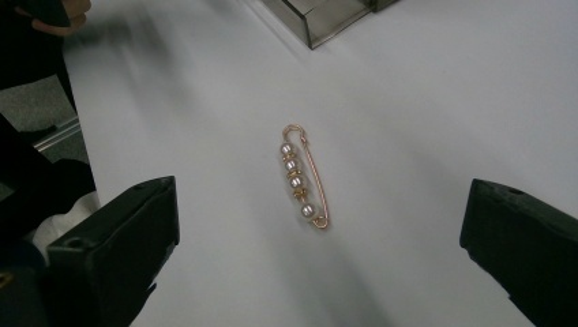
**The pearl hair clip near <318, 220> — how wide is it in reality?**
1.9 centimeters

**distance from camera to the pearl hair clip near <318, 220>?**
17.7 centimeters

